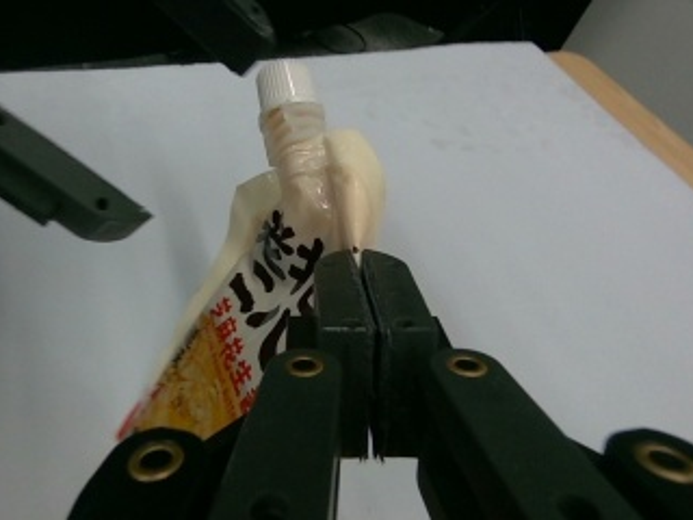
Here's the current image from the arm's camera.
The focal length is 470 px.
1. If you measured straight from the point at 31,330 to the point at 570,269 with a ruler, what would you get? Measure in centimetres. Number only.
30.0
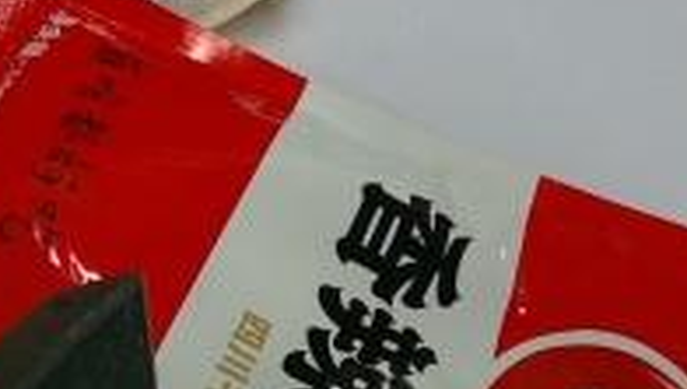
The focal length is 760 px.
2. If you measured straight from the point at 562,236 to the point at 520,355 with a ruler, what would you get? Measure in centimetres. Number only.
3.4
